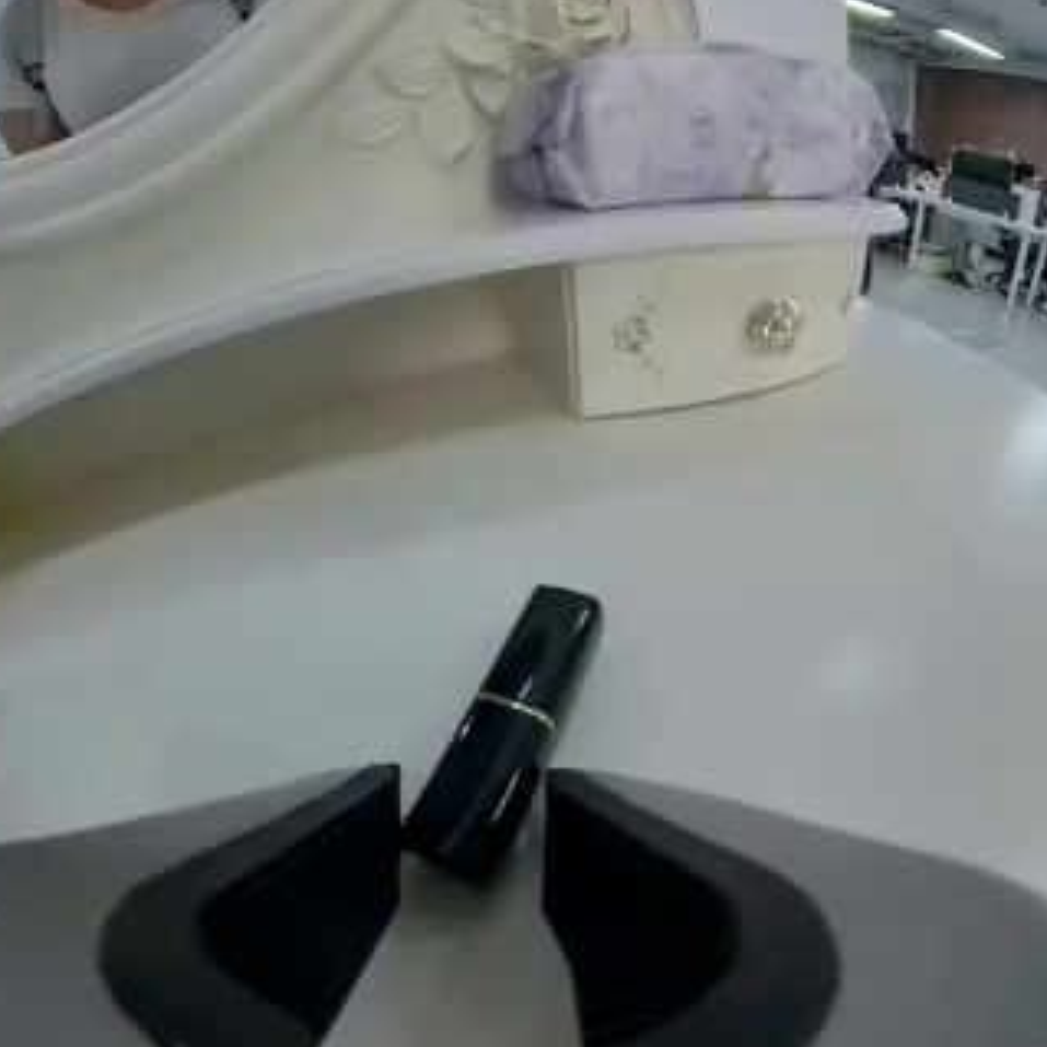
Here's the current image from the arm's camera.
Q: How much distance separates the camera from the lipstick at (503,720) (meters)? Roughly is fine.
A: 0.12 meters
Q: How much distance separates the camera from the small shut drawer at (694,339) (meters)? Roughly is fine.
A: 0.20 meters
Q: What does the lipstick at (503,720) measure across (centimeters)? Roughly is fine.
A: 2 centimeters
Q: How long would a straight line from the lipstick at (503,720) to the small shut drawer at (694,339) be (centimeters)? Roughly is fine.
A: 17 centimeters
